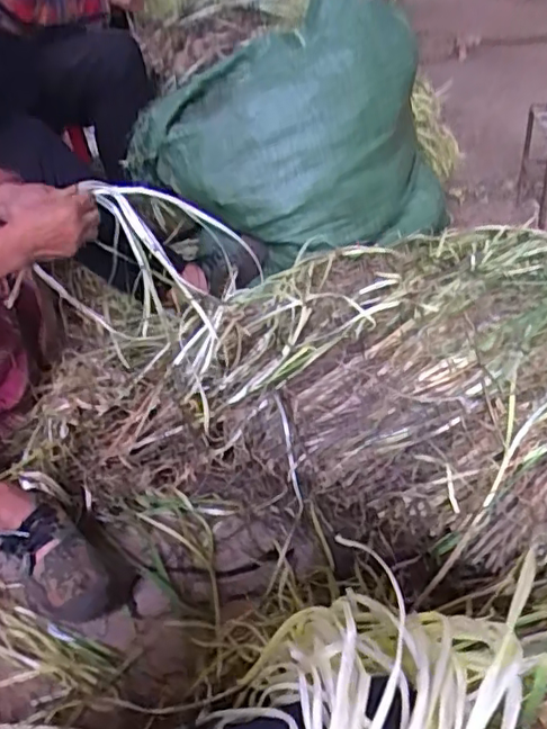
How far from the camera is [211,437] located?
2.949ft

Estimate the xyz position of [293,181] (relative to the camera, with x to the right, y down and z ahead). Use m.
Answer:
(0.032, -0.297, 1.089)

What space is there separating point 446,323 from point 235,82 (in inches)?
20.49

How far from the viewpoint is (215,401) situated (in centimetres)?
92.9

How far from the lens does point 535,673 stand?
1.611 ft

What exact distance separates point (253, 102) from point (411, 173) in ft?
1.146

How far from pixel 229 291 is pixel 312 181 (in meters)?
0.318

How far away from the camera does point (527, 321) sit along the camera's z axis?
865 mm

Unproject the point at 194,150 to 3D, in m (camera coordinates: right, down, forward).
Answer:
(-0.126, -0.340, 1.062)

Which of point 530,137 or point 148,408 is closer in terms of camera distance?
point 148,408

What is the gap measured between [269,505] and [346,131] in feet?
2.037

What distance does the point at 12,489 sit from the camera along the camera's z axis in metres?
0.806

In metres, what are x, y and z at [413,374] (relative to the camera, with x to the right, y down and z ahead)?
(0.172, 0.012, 0.820)

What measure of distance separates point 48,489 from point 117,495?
0.103 metres

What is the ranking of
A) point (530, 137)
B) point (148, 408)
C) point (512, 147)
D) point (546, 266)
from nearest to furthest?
point (148, 408)
point (546, 266)
point (530, 137)
point (512, 147)

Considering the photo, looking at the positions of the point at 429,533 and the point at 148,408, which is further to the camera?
the point at 148,408

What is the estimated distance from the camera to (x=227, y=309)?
87.7 centimetres

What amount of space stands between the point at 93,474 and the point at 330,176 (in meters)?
0.589

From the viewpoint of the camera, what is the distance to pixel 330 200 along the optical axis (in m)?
1.114

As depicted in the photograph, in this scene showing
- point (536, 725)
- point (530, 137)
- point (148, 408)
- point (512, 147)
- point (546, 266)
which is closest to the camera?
point (536, 725)

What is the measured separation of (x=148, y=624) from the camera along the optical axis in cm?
77.4

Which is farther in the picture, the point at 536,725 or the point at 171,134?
the point at 171,134

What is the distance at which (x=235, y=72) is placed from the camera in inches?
42.10
